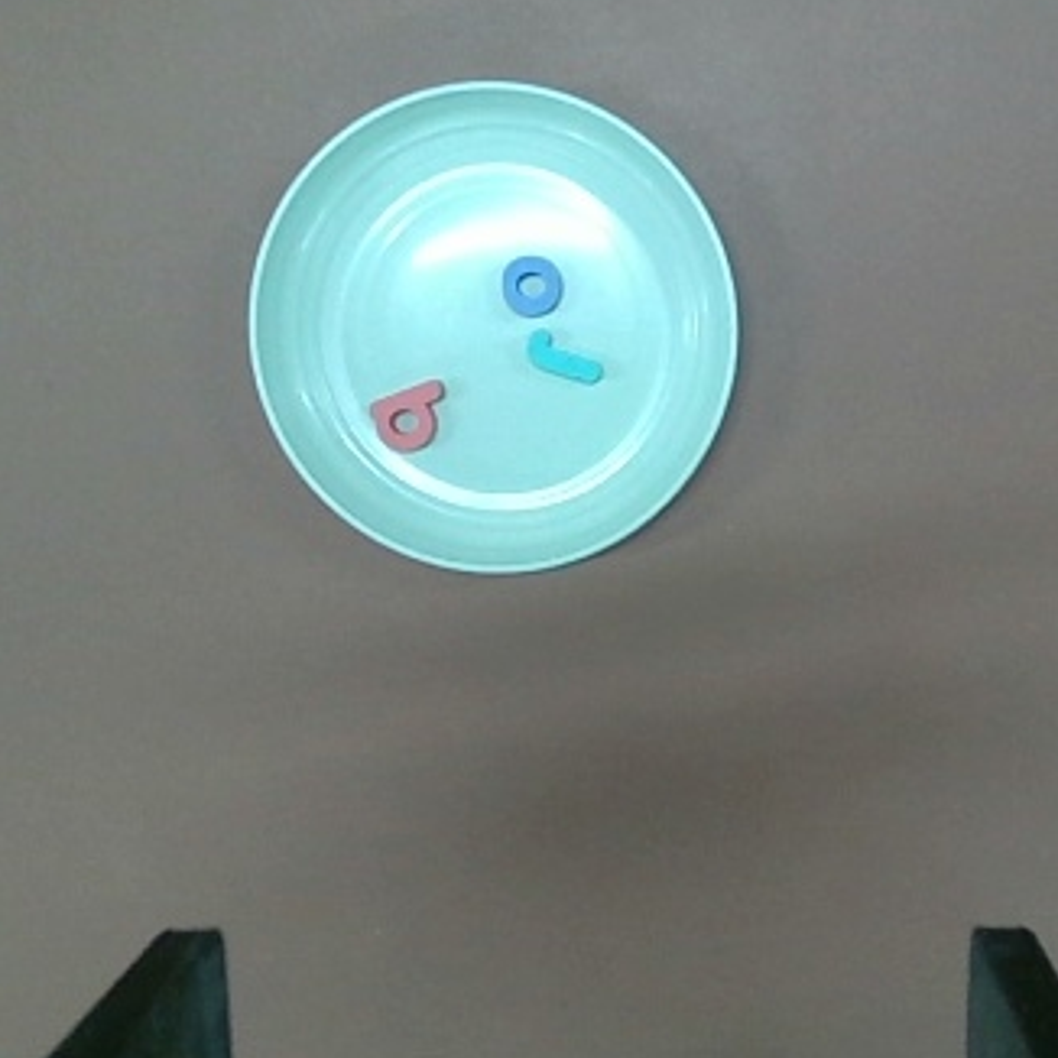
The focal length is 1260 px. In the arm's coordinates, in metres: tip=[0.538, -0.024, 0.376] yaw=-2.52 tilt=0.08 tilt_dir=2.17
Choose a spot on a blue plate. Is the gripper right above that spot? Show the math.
Blue plate: pixel (494, 296)
Where the gripper would land: (658, 487)
Error right in the picture ≈ -0.068 m
Error up in the picture ≈ 0.079 m
Picture right, in the arm's axes = (cos(yaw), sin(yaw)) = (cos(-2.52), sin(-2.52)) = (-0.813, -0.582)
Picture up, in the arm's axes = (-sin(yaw), cos(yaw)) = (0.582, -0.813)
Move = error right * picture right + error up * picture up = -0.068 * (-0.813, -0.582) + 0.079 * (0.582, -0.813) = (0.101, -0.025) m
Target = tip + move = (0.538, -0.024) + (0.101, -0.025) = (0.639, -0.049) m
Length of the move = sqrt(0.101^2 + (-0.025)^2) = 0.104 m
Lined up (within 0.02 m)? 0.104 >= 0.02, so no
